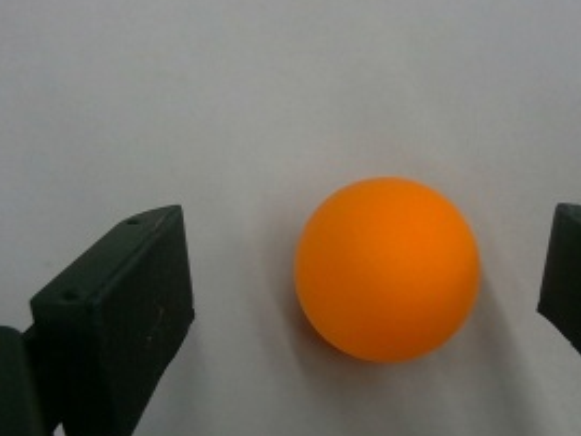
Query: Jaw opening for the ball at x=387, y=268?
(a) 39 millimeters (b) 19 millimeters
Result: (a)
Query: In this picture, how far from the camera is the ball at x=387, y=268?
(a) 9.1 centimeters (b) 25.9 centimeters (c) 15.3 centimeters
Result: (a)
